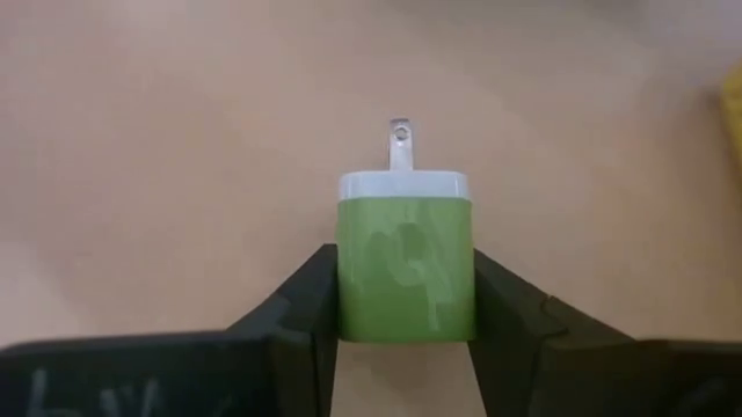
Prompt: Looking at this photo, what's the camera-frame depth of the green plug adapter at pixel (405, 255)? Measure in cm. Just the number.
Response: 8.4

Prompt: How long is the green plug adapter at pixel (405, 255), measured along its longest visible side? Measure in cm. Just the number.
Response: 5.7

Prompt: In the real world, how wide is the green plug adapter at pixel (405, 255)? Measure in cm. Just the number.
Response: 3.1

